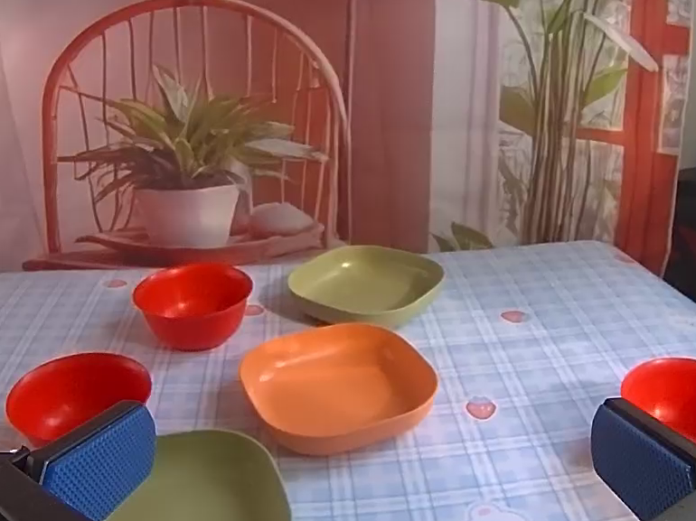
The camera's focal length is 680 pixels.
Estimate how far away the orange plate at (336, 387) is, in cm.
57.0
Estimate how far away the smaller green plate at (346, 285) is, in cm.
73.0
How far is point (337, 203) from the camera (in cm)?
95.1
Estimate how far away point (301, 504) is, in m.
0.45
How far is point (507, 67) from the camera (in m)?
0.89
